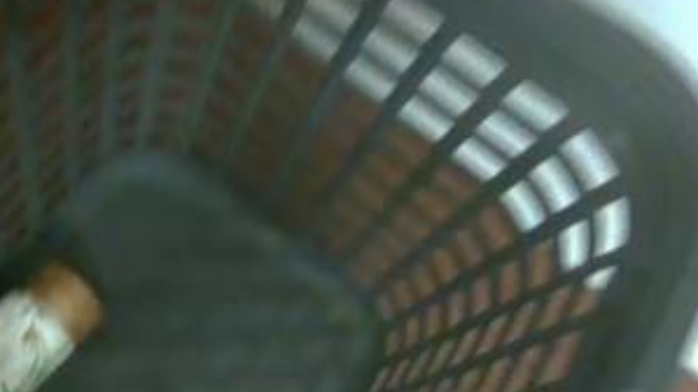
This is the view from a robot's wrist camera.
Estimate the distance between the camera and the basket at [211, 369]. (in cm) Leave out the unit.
46.4
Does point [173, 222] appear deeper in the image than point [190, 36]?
yep
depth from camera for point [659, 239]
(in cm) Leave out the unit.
32.2
